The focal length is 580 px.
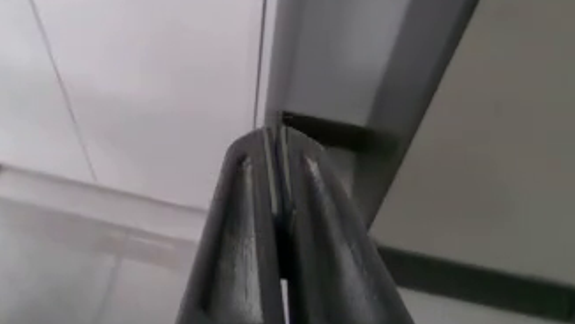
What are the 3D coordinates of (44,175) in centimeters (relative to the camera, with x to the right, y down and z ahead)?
(-48.3, 2.6, 110.3)

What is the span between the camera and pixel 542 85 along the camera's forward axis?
730mm

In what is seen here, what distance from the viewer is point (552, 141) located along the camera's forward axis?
0.832m

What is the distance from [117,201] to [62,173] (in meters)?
0.122

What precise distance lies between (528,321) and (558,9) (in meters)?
0.689

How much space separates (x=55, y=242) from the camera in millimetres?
1054

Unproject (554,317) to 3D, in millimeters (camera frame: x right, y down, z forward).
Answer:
(497, 294, 1125)

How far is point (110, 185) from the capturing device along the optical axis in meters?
1.092

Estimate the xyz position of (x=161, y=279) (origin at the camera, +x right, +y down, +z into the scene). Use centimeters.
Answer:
(-23.8, 21.8, 105.3)

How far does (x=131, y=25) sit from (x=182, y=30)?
0.237ft

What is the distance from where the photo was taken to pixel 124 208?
3.599ft

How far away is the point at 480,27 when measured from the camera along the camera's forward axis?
65.4cm

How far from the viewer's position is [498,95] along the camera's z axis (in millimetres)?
756

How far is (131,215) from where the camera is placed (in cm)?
109.2

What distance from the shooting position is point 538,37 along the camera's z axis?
0.659 meters
